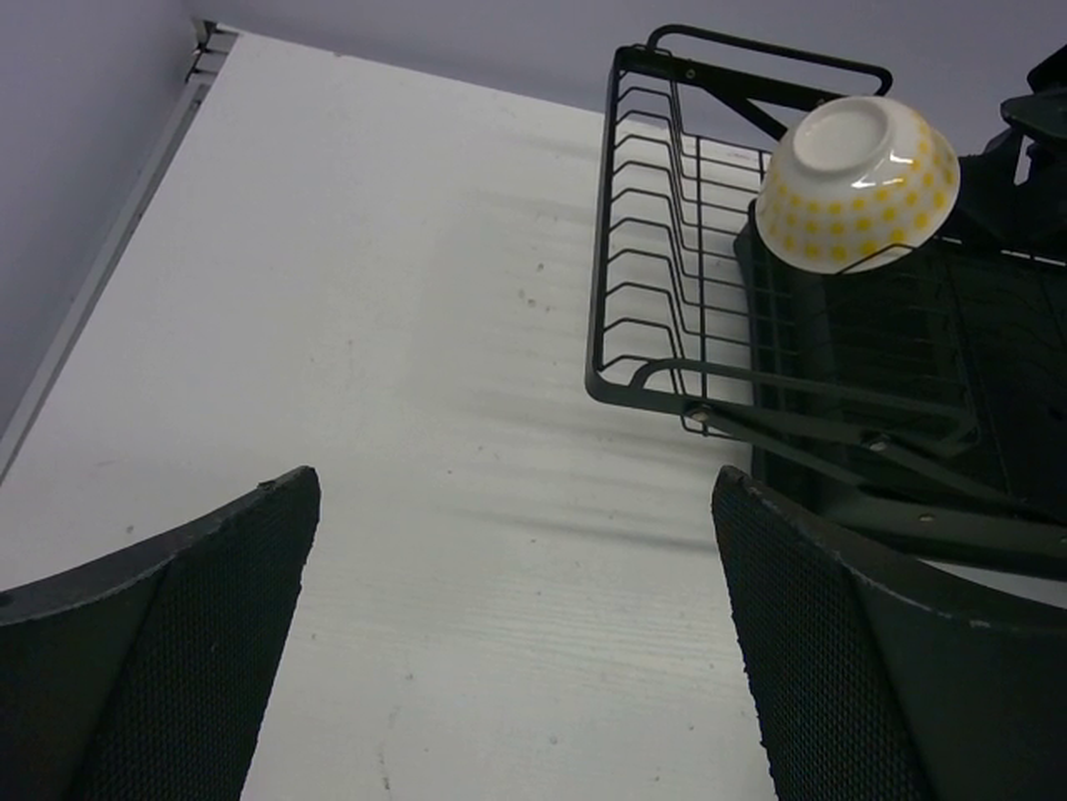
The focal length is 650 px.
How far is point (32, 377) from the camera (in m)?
0.453
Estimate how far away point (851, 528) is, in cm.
41.9
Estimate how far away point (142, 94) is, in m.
0.554
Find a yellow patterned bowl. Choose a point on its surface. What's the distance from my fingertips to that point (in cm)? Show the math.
Where the fingertips would meet: pixel (508, 513), depth ≈ 14.8 cm
Yellow patterned bowl: pixel (861, 184), depth ≈ 37.3 cm
Forward = object depth − fingertip depth = 37.3 − 14.8 = 22.5 cm
Right of the fingertips ≈ 19.2 cm
Down from the fingertips ≈ -15.2 cm
Total distance = √(forward² + right² + down²) = √(22.5² + 19.2² + (-15.2)²) = 33.3 cm
